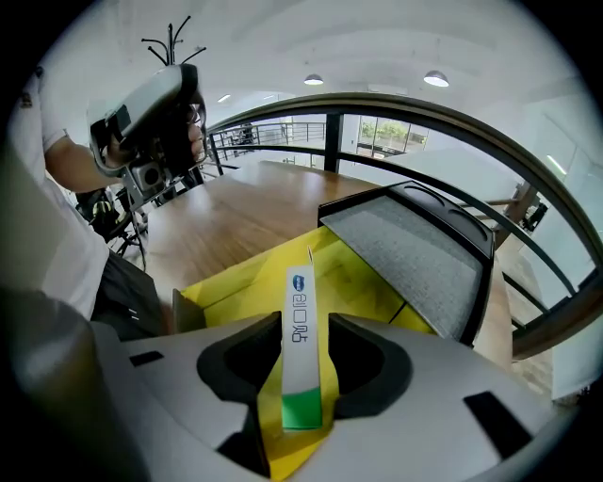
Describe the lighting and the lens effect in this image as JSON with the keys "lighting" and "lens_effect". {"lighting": "bright indoor light, with ceiling lamps and daylight from windows", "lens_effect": "strong fisheye distortion with dark corners"}
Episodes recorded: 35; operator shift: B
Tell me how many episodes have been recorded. 35 episodes have been recorded.
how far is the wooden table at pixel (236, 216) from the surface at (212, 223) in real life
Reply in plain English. About 6.6 centimetres apart.
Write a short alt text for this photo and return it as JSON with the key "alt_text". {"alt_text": "Fisheye view of a gripper holding a slim white and green box above a yellow surface on a wooden table, with a person holding a device at the left."}
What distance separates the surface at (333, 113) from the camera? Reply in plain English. The depth is 43.2 centimetres.
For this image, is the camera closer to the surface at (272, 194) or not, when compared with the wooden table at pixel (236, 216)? No
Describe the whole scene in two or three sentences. A gripper with black fingers holds a slim white box with a green end above a yellow surface on a wooden table. A dark-edged grey tray or case sits to the right, and a person in a white shirt holds a handheld device on the left. Behind the table are a curved railing, white walls, ceiling lamps and windows.
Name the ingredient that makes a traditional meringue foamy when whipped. Egg whites
